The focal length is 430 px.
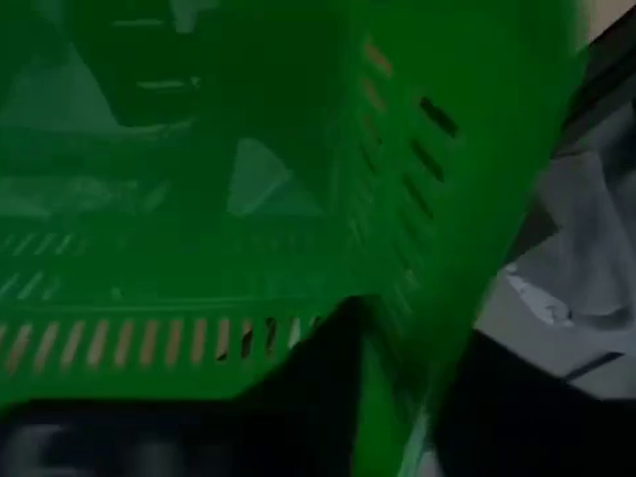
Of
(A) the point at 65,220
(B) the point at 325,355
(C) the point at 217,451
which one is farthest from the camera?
(A) the point at 65,220

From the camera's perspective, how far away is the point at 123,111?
10.3 centimetres

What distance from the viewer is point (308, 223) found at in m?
0.124

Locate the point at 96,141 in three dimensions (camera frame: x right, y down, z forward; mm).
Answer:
(-53, -24, 108)

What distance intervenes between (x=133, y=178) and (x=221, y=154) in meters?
0.025

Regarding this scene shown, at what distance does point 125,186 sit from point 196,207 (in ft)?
0.061

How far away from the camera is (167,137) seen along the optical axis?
0.108 metres

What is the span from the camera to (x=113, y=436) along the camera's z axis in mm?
35

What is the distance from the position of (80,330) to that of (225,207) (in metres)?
0.058

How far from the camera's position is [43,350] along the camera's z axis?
0.128m

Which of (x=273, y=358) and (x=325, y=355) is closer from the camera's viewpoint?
(x=325, y=355)

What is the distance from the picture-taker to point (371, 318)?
0.098 metres

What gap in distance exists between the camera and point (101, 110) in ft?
0.337

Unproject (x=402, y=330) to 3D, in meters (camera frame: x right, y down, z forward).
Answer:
(0.016, 0.018, 0.082)

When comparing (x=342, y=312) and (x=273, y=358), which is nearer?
(x=342, y=312)

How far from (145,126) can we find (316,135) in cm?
4.1

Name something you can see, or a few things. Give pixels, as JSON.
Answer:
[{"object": "basket", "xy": [216, 376]}]

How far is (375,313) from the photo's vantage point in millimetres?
97
